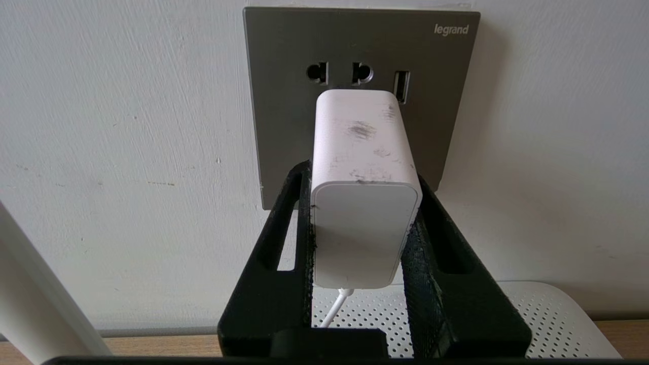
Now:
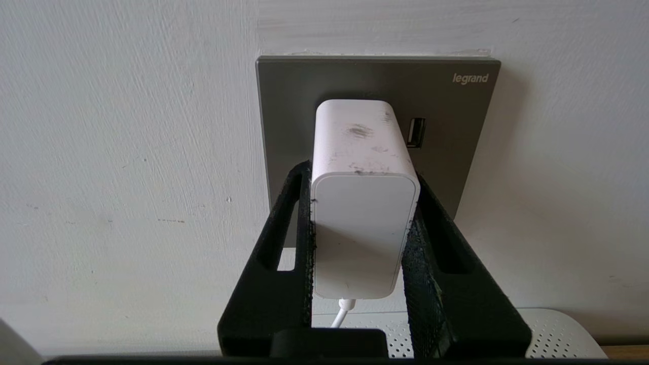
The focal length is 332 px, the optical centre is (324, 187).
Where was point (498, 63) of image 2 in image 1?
[477, 14]
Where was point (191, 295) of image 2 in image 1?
[181, 265]
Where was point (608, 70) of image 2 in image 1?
[585, 26]
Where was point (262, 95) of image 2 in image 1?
[249, 46]
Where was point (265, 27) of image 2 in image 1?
out of view
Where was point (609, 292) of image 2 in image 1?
[596, 263]
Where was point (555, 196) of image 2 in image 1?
[540, 158]
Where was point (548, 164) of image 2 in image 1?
[531, 124]
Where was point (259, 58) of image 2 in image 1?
[247, 8]
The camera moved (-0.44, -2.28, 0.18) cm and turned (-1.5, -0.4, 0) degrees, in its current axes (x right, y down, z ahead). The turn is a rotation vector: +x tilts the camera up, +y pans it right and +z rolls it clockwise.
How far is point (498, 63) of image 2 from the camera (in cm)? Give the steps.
Match in image 1: (477, 14)
Lens distortion: small
Corrected for the turn = (477, 14) rotated by (1.5, 0.4, 0) degrees = (482, 2)
Disparity in y = 2 − 63 = -61 px
Pixels from centre = 2 − 187 = -185 px
Depth = (focal length × move down − pixels from centre × move ahead) ÷ disparity = (332 × (-2.28) − (-185) × 0.18) ÷ (-61) = (-756.96 − (-33.3)) ÷ (-61) = -723.66 ÷ (-61) = 11.9 cm
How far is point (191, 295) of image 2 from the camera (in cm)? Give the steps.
Match in image 1: (181, 265)
Lens distortion: small
Corrected for the turn = (181, 265) rotated by (1.5, 0.4, 0) degrees = (185, 256)
Disparity in y = 256 − 295 = -39 px
Pixels from centre = 256 − 187 = 69 px
Depth = (focal length × move down − pixels from centre × move ahead) ÷ disparity = (332 × (-2.28) − 69 × 0.18) ÷ (-39) = (-756.96 − 12.42) ÷ (-39) = -769.38 ÷ (-39) = 19.7 cm
